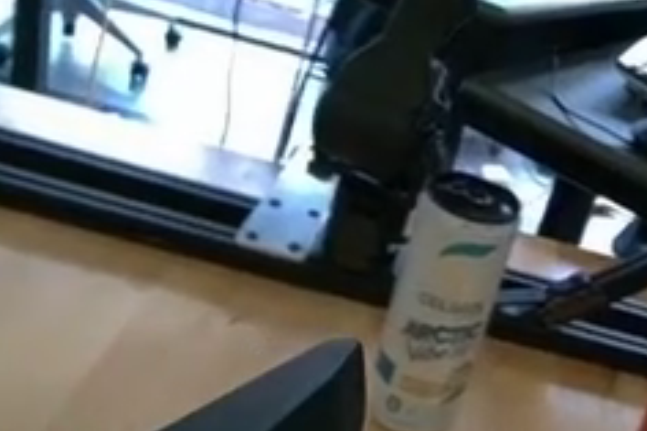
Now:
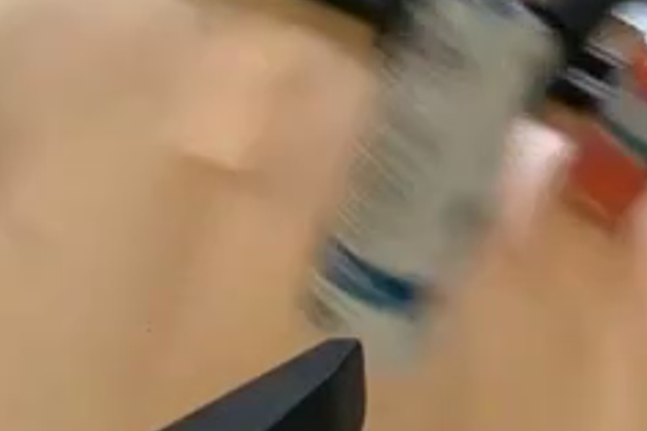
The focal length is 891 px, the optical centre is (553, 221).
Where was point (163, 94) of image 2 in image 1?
hidden
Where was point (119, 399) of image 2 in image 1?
out of view
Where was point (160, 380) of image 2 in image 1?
out of view
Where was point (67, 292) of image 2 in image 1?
out of view
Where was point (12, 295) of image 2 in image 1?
out of view
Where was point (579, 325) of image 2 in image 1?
out of view
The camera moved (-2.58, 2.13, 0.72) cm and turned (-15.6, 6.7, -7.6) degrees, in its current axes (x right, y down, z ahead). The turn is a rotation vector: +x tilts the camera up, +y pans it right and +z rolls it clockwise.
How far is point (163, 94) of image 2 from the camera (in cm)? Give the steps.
Match in image 1: hidden, so can't triangulate
Estimated depth ≈ 48.0 cm
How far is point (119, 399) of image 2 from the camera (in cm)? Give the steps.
Match in image 1: out of view, so can't triangulate
Estimated depth ≈ 35.3 cm
